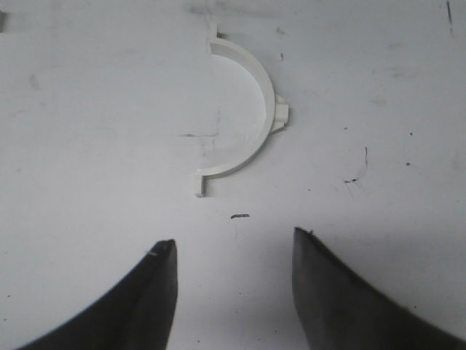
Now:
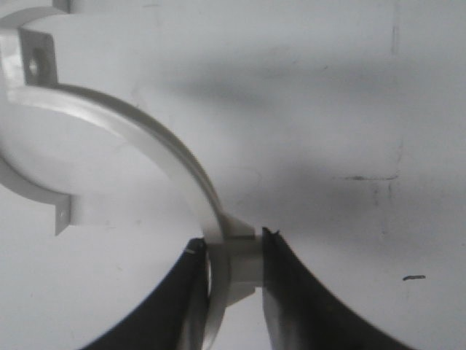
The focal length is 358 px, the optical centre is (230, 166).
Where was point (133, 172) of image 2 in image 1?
[21, 131]
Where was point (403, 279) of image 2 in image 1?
[230, 217]
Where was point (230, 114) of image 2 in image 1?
[96, 91]
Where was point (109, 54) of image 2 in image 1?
[19, 54]
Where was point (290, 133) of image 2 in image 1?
[138, 103]
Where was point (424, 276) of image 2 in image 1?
[248, 215]
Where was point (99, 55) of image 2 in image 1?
[12, 55]
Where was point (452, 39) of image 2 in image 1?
[247, 43]
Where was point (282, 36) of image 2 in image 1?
[134, 42]
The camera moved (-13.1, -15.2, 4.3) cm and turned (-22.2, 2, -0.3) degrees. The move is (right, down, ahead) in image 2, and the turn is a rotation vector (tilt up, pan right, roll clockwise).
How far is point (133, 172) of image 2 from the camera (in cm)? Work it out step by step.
Same point in image 1: (21, 131)
Lens distortion: small
Corrected for the turn = (21, 131) rotated by (22.2, -2, 0.3) degrees = (-24, -27)
Parallax in y = -27 − 172 = -199 px
Pixels from centre = -27 − 166 = -193 px
Depth = (focal length × move down − pixels from centre × move ahead) / parallax = (358 × (-15.2) − (-193) × 4.3) / (-199) = (-5441.6 − (-829.9)) / (-199) = -4611.7 / (-199) = 23.2 cm
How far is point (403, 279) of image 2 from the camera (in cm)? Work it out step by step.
Same point in image 1: (230, 217)
Lens distortion: small
Corrected for the turn = (230, 217) rotated by (22.2, -2, 0.3) degrees = (217, 76)
Parallax in y = 76 − 279 = -203 px
Pixels from centre = 76 − 166 = -90 px
Depth = (focal length × move down − pixels from centre × move ahead) / parallax = (358 × (-15.2) − (-90) × 4.3) / (-203) = (-5441.6 − (-387)) / (-203) = -5054.6 / (-203) = 24.9 cm
